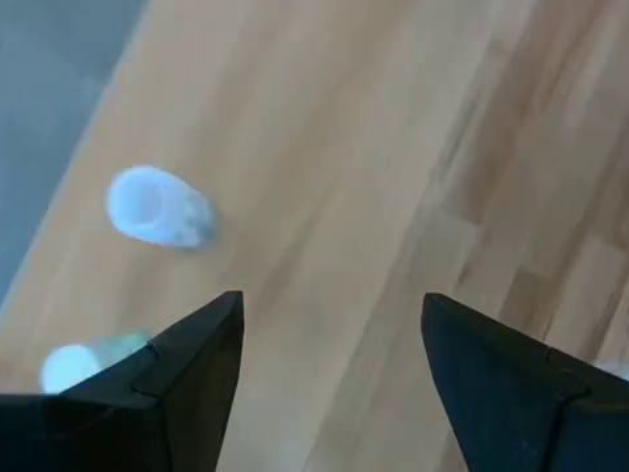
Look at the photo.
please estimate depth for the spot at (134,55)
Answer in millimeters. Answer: 250
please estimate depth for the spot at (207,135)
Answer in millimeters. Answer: 245
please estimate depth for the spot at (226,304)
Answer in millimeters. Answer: 94
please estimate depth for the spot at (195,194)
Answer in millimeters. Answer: 217
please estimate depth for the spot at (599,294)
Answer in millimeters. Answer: 364
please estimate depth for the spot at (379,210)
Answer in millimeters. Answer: 240
